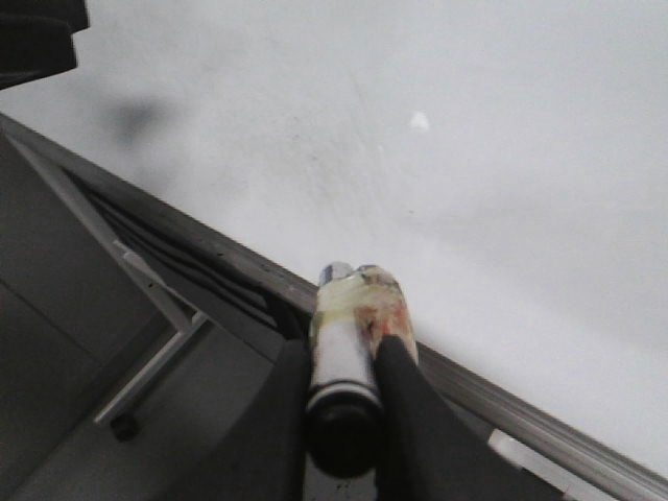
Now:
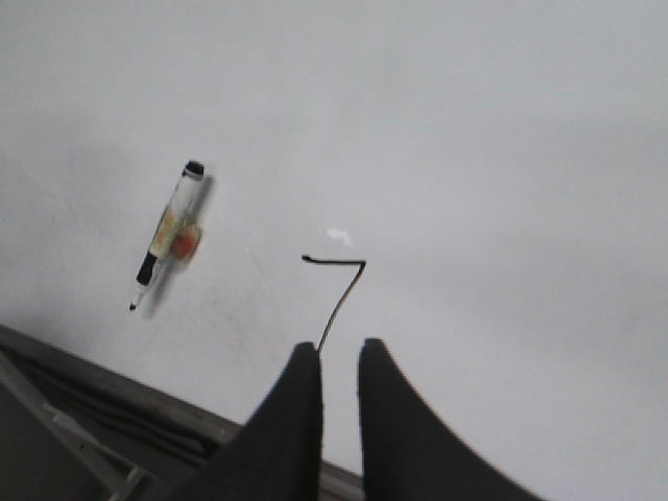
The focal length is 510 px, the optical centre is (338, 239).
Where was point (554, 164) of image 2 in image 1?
out of view
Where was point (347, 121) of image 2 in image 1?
out of view
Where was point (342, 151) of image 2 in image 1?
out of view
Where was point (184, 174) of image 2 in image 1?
out of view
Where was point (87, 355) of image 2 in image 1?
[148, 186]
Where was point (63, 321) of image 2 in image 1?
[123, 146]
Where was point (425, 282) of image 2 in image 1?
[609, 125]
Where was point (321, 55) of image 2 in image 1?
out of view
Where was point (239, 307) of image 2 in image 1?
[326, 144]
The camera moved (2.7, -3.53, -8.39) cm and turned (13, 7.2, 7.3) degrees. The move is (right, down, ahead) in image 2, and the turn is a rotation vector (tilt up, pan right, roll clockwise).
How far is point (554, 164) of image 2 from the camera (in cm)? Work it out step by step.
Same point in image 1: out of view, so can't triangulate
Depth ~ 27.8 cm
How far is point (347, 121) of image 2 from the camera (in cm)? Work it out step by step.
Same point in image 1: out of view, so can't triangulate
Depth ~ 34.4 cm
